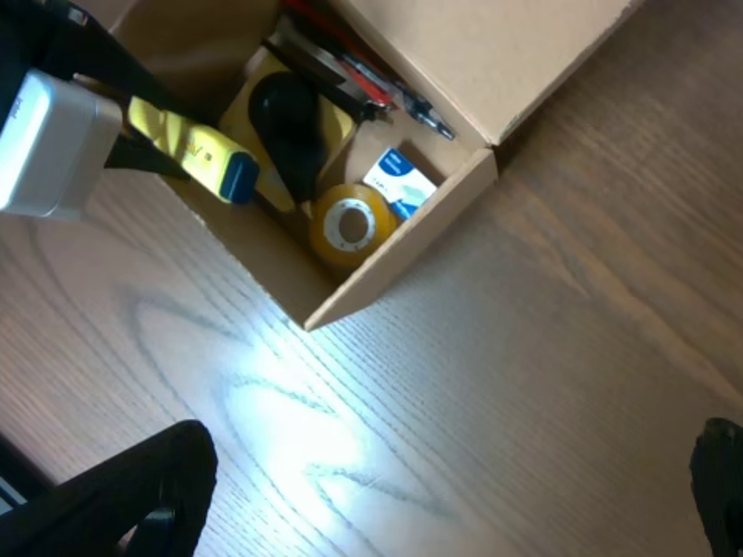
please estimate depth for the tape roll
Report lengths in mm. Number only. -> 336
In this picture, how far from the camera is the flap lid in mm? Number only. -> 234
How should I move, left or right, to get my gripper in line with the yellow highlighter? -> left
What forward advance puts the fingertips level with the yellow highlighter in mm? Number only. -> 159
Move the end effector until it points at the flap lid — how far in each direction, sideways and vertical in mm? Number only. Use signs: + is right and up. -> (23, 71)
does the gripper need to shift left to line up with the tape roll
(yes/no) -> Yes.
